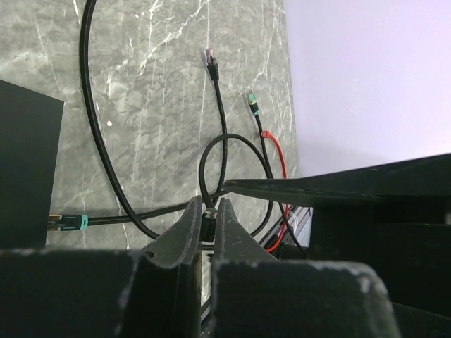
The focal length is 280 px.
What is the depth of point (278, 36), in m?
0.65
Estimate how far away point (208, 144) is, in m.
0.39
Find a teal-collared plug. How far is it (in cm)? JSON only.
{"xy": [58, 222], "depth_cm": 19.6}
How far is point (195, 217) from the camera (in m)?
0.11
